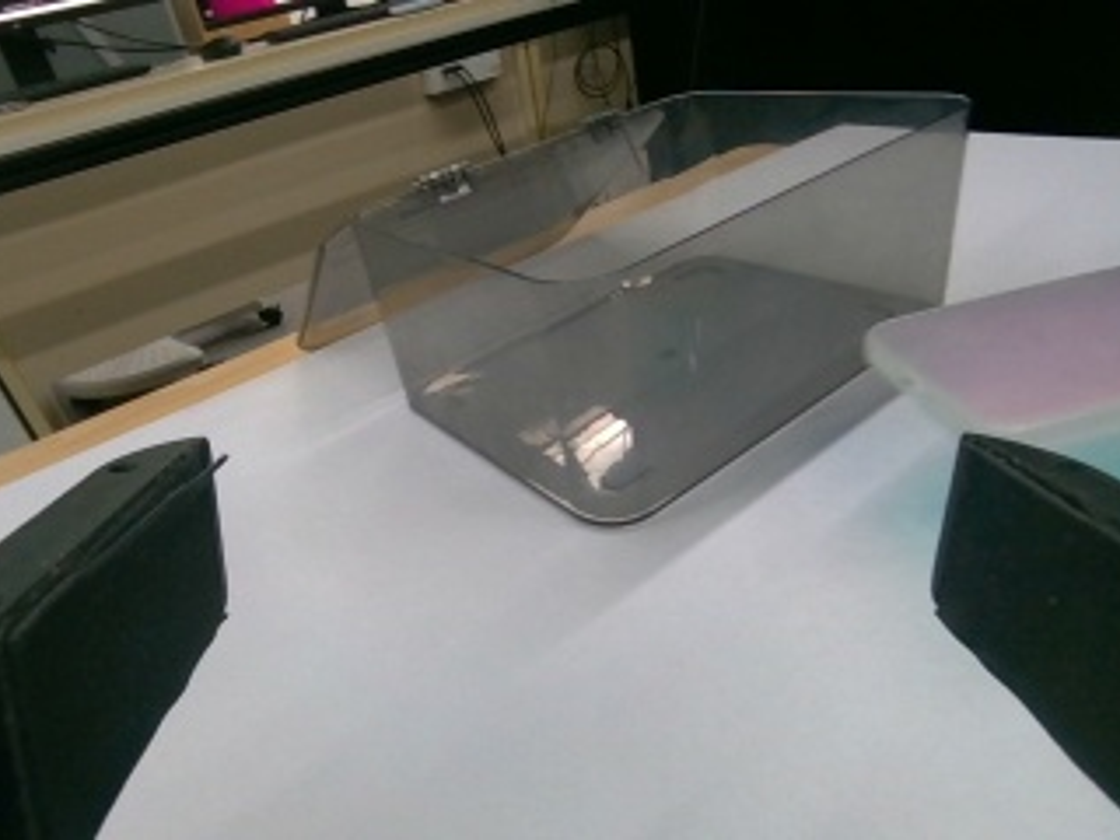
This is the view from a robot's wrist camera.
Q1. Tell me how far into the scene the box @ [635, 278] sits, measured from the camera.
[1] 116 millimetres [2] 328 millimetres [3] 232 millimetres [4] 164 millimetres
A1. 3

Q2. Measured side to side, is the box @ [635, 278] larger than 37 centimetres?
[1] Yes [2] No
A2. 2

